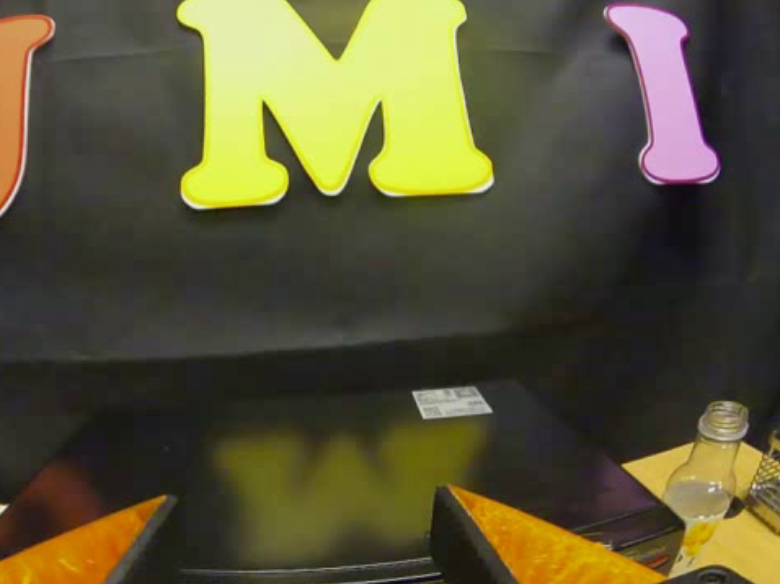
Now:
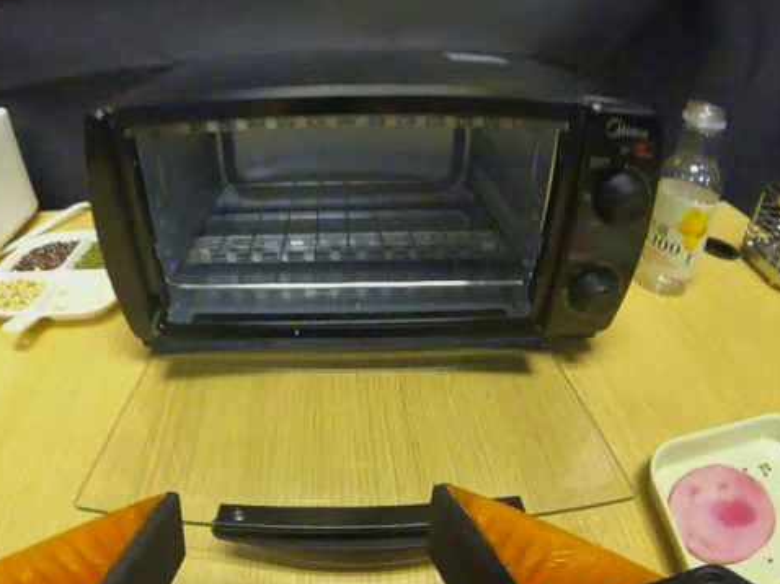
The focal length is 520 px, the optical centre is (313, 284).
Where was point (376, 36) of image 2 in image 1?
[333, 322]
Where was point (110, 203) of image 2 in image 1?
out of view
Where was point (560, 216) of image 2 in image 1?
out of view
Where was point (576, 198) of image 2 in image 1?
out of view
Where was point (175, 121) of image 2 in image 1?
out of view
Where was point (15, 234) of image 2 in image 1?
out of view
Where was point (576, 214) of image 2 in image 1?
out of view
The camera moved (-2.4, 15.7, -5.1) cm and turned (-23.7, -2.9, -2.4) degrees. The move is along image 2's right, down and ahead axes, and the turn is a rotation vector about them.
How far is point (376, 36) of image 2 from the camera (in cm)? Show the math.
In image 1: (333, 322)
Lens distortion: too large to triangulate
Estimated depth ~ 53.1 cm
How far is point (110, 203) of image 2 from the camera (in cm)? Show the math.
In image 1: out of view, so can't triangulate
Estimated depth ~ 27.8 cm
